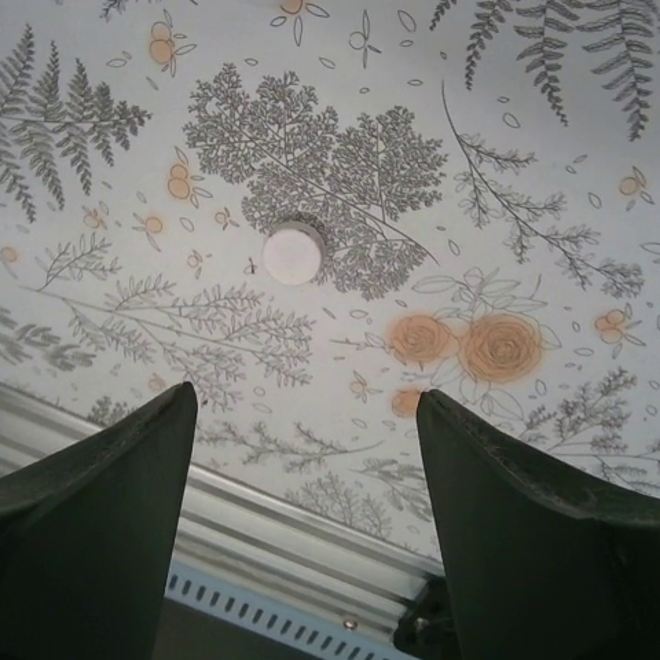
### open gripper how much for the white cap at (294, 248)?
Best guess: 27 millimetres.

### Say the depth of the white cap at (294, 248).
255 millimetres or so.

